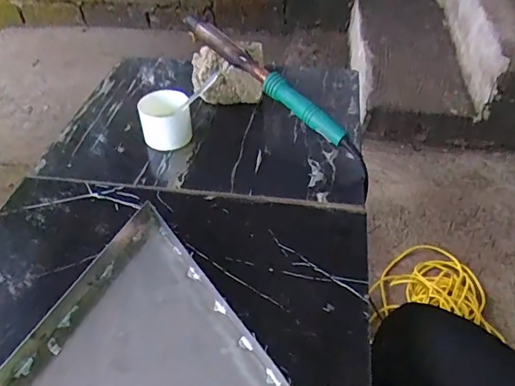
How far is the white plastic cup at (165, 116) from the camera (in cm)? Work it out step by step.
Edges: (165, 89), (165, 151)
Actual size ~ 8.0 cm
Size in pixels = 151 - 89 = 62 px
Focal length ~ 460 px
Distance = focal length * actual size / size in pixels = 460 * 8.0 / 62 = 59.4 cm
